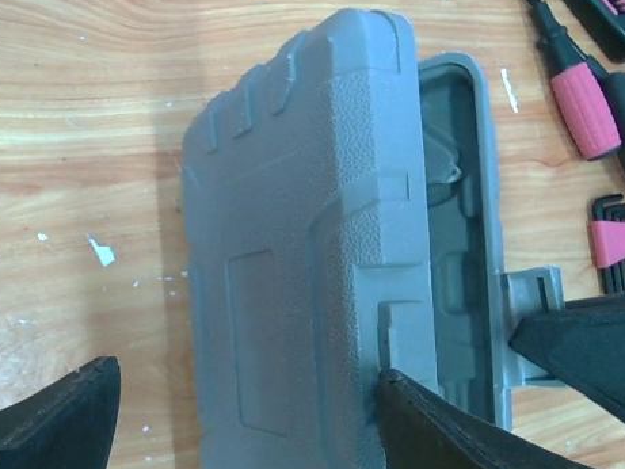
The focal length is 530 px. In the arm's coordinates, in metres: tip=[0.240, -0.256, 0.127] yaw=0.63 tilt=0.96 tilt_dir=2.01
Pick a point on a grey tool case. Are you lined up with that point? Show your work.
Grey tool case: pixel (340, 186)
Going straight down, the gripper lands at: (199, 366)
Gap right in the image ≈ 0.024 m
Gap up in the image ≈ 0.055 m
Image right, in the arm's axes = (cos(yaw), sin(yaw)) = (cos(0.63), sin(0.63)) = (0.808, 0.589)
Image up, in the arm's axes = (-sin(yaw), cos(yaw)) = (-0.589, 0.808)
Move = gap right × image right + gap up × image up = 0.024 × (0.808, 0.589) + 0.055 × (-0.589, 0.808) = (-0.013, 0.059) m
New position = tip + move = (0.240, -0.256) + (-0.013, 0.059) = (0.227, -0.197) m
Distance to move = √((-0.013)² + 0.059²) = 0.060 m
Lined up (within 0.02 m)? 0.060 ≥ 0.02, so no
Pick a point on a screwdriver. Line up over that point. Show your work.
Screwdriver: pixel (582, 103)
Going straight down, the gripper lands at: (199, 366)
Gap right in the image ≈ 0.221 m
Gap up in the image ≈ 0.153 m
Image right, in the arm's axes = (cos(yaw), sin(yaw)) = (cos(0.63), sin(0.63)) = (0.808, 0.589)
Image up, in the arm's axes = (-sin(yaw), cos(yaw)) = (-0.589, 0.808)
Move = gap right × image right + gap up × image up = 0.221 × (0.808, 0.589) + 0.153 × (-0.589, 0.808) = (0.088, 0.254) m
New position = tip + move = (0.240, -0.256) + (0.088, 0.254) = (0.328, -0.002) m
Distance to move = √(0.088² + 0.254²) = 0.269 m
Already lined up (within 0.02 m)? 0.269 ≥ 0.02, so no
